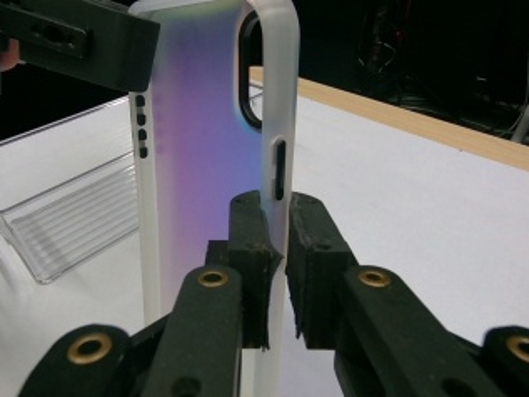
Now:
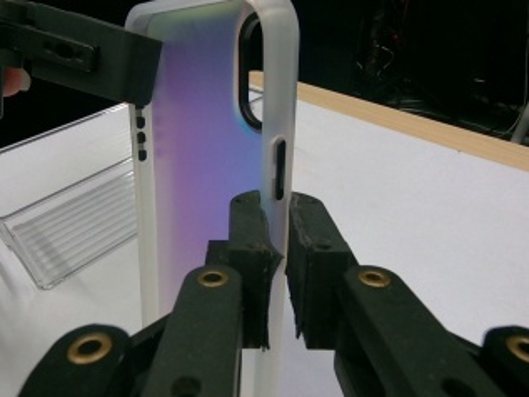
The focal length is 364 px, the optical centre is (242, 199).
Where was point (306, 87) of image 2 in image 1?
[308, 83]
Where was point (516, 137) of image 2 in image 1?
[517, 136]
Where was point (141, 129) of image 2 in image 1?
[141, 126]
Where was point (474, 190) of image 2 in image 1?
[476, 190]
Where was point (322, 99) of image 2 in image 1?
[324, 95]
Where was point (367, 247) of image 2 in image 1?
[368, 247]
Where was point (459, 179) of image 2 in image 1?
[461, 178]
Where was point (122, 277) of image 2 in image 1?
[121, 273]
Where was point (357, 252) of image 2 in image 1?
[357, 252]
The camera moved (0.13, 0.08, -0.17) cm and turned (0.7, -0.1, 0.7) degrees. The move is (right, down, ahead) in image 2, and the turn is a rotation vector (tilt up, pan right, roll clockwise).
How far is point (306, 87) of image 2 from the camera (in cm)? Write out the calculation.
Match in image 1: (308, 83)
Lens distortion: small
Without the rotation = (308, 83) rotated by (-0.7, 0.1, -0.7) degrees = (307, 87)
Parallax in x = 307 - 306 = 1 px, too small to triangulate
Depth ≈ 60.4 cm
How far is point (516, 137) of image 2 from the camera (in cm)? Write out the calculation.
Match in image 1: (517, 136)
Lens distortion: small
Without the rotation = (517, 136) rotated by (-0.7, 0.1, -0.7) degrees = (517, 137)
Parallax in x = 517 - 516 = 1 px, too small to triangulate
Depth ≈ 146.3 cm
